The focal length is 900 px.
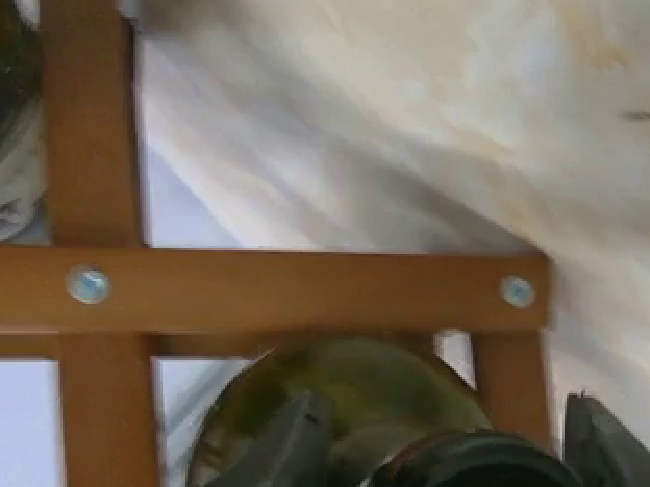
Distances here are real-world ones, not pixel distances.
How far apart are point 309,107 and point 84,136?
82 millimetres

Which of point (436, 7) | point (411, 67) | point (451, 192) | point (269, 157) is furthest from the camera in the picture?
point (269, 157)

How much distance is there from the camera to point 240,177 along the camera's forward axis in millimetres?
435

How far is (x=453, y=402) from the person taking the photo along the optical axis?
0.630 feet

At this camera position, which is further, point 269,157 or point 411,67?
point 269,157

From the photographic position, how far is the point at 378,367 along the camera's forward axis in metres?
0.195

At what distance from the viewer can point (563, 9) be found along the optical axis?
15.3 centimetres

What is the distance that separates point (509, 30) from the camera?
17.1 centimetres

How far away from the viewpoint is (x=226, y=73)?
32.7cm

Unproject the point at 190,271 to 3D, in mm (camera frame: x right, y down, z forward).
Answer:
(-31, 7, 220)

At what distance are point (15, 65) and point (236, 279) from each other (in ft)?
0.223

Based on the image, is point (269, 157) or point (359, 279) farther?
point (269, 157)

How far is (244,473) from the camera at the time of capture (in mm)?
105

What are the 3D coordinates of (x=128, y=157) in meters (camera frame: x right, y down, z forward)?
(-0.047, -0.021, 0.232)

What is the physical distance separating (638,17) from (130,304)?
0.432ft

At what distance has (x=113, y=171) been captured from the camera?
23.0 centimetres

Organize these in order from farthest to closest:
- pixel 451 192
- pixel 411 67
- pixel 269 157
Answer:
pixel 269 157 > pixel 451 192 > pixel 411 67

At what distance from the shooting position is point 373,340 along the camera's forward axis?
205mm

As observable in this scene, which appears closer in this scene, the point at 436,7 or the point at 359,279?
the point at 436,7

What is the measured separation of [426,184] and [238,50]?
0.258 feet

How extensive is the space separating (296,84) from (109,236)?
0.086 metres

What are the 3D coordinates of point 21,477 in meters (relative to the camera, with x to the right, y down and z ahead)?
(-0.171, 0.135, 0.535)

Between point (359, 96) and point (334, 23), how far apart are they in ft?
0.090
